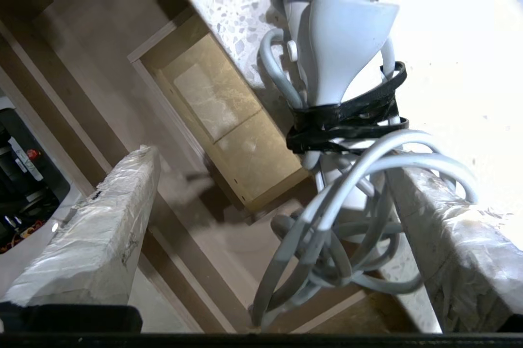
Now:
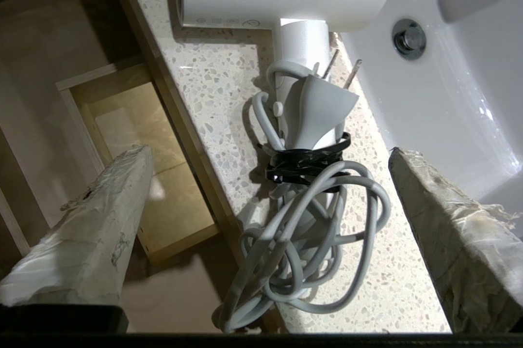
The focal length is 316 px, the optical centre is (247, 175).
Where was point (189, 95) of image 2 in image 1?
[227, 35]
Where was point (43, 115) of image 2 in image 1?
[127, 90]
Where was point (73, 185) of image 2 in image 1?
[169, 149]
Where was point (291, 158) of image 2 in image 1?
moved
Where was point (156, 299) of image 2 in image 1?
[263, 243]
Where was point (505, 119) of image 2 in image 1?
out of view
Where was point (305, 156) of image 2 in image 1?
moved
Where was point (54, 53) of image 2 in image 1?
[120, 26]
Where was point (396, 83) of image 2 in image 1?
out of view
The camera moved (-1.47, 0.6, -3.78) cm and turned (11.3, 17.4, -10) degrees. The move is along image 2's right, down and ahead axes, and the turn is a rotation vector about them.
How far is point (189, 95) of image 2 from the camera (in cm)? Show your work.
Same point in image 1: (227, 35)
Lens distortion: small
Without the rotation = (227, 35) rotated by (-11.3, -17.4, 10) degrees = (150, 89)
Parallax in x = 150 − 189 = -39 px
Pixels from centre = 150 − 247 = -97 px
Depth = (focal length × move right − pixels from centre × move ahead) / parallax = (316 × (-1.47) − (-97) × (-3.78)) / (-39) = (-464.52 − 366.66) / (-39) = -831.18 / (-39) = 21.3 cm
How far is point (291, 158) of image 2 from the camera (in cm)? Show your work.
Same point in image 1: it moved, so can't triangulate
Depth by eye ≈ 18.3 cm
